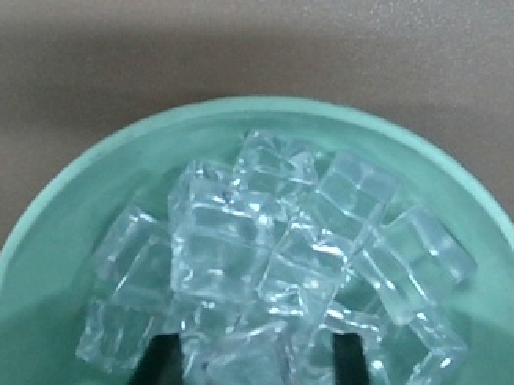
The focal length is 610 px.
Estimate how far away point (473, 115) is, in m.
0.186
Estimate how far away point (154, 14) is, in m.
0.180
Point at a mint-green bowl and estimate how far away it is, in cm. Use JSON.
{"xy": [33, 382], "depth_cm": 15.8}
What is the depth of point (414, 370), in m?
0.172
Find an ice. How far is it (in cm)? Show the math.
Pixel: (414, 261)
Endpoints: (380, 230), (441, 298)
Apparent span = √((441 - 380)² + (298 - 230)²) = 91 px
Real span ≈ 2.6 cm
Distance = focal length · real span / apparent span = 610 · 2.6 / 91 = 17.4 cm
